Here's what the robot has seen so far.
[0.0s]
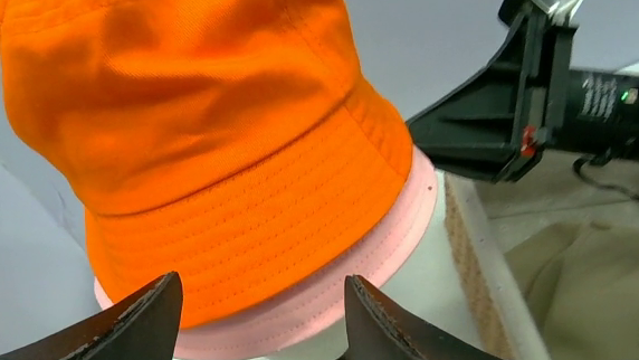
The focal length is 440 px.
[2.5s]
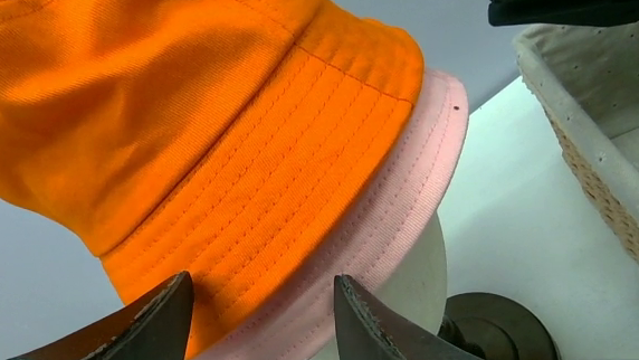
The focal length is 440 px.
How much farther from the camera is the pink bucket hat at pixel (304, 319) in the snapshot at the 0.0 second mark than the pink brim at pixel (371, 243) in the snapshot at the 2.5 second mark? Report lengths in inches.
1.6 in
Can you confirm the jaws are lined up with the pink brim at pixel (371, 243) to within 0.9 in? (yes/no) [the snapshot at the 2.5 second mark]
No
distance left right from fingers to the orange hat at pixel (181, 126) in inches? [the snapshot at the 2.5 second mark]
1.1 in left
